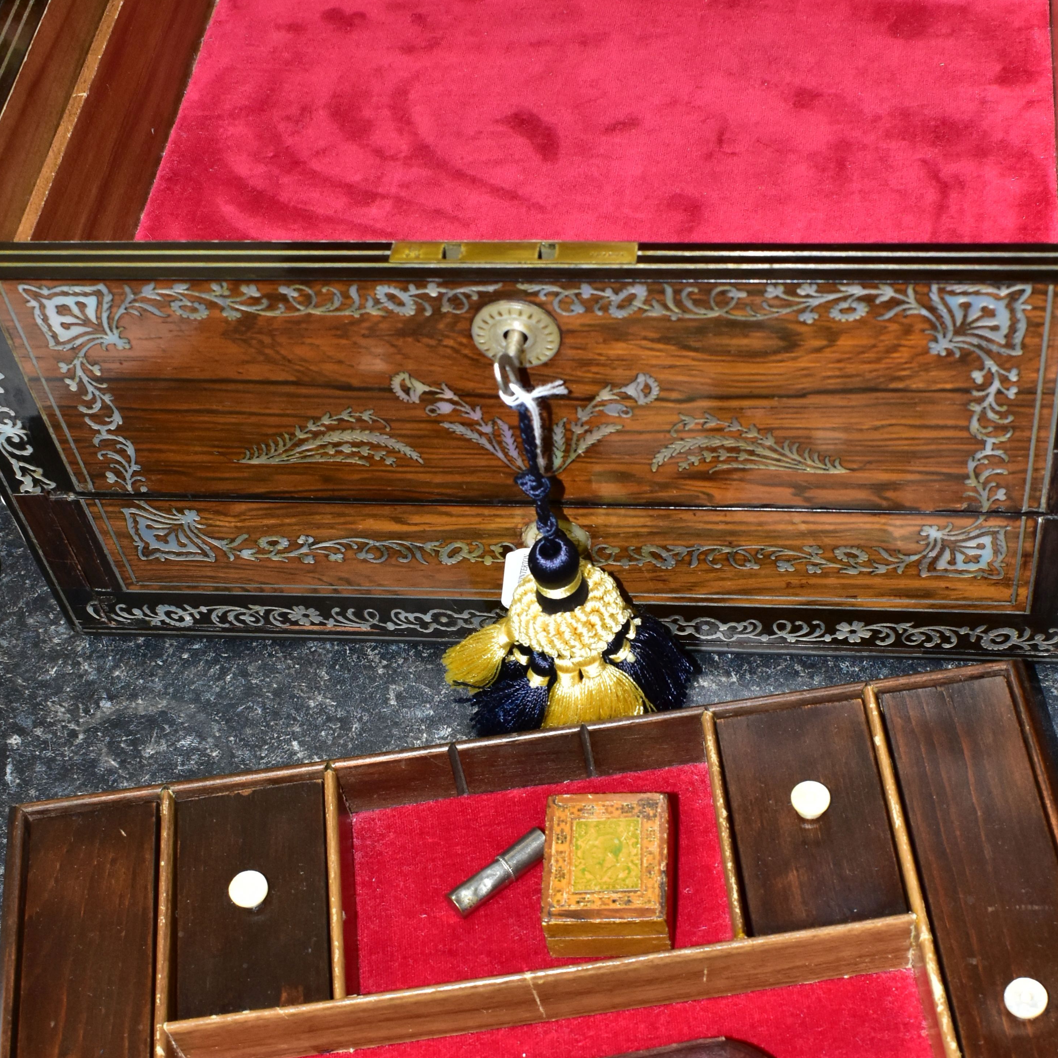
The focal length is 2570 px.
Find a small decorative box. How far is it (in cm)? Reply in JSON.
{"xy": [605, 875], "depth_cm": 69.8}
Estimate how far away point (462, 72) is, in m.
0.92
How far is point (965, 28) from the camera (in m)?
0.90
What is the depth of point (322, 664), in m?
0.82
